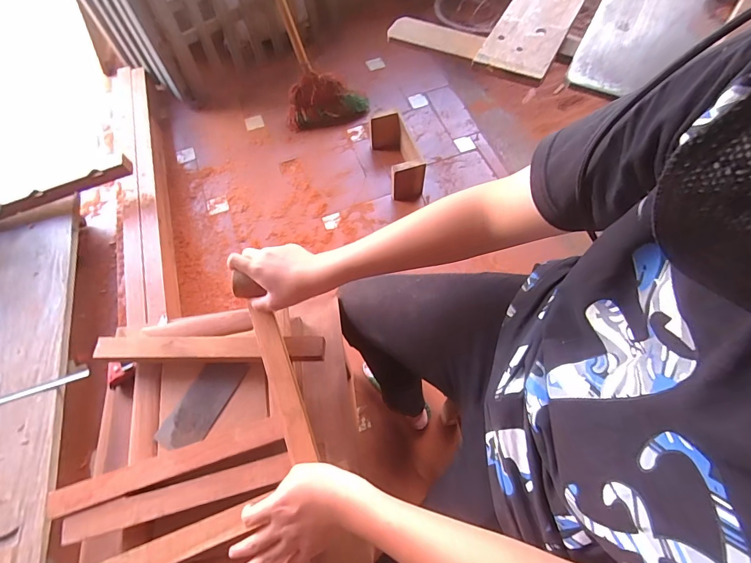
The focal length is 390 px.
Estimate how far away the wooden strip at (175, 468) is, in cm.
50.5
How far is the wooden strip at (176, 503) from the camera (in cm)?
48.9
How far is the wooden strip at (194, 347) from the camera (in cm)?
58.3
